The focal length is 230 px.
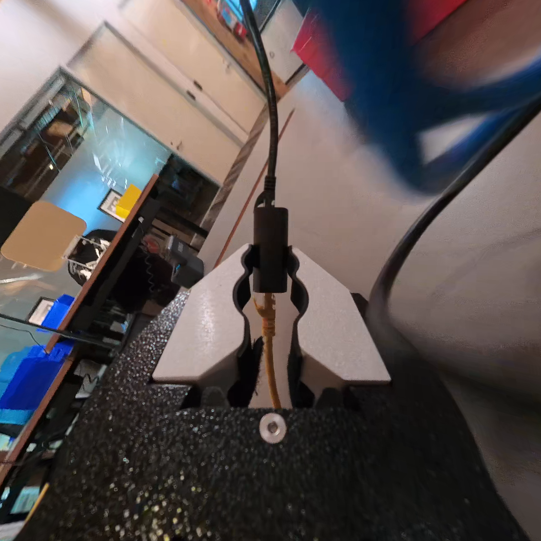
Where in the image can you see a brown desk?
(96, 272)

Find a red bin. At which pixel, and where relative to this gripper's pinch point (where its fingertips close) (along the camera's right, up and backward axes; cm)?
(316,58), offset (6.0, 26.5, -14.8)

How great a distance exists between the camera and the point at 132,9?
3292mm

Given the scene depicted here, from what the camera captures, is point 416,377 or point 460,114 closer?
point 416,377

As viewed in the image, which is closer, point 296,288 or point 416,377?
point 416,377

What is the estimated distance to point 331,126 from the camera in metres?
0.345

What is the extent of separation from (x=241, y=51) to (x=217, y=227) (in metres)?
3.449

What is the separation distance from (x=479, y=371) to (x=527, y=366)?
0.66 inches

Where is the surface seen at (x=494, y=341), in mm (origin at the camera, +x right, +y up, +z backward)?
(106, -34, -107)

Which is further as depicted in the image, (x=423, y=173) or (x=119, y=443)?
(x=423, y=173)

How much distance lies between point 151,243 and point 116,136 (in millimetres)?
1567

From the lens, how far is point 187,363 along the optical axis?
67 mm

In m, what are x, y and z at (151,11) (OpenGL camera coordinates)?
(-1.797, 3.913, -3.435)

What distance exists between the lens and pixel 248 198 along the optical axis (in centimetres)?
49.0

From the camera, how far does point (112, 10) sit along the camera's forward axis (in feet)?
10.295

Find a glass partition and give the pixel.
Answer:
(96, 152)

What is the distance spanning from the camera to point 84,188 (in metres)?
3.066

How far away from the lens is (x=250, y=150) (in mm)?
3721

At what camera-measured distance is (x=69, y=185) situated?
2.982 metres

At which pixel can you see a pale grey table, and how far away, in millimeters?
[336, 175], 273 millimeters

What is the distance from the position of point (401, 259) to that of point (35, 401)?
1.958 meters
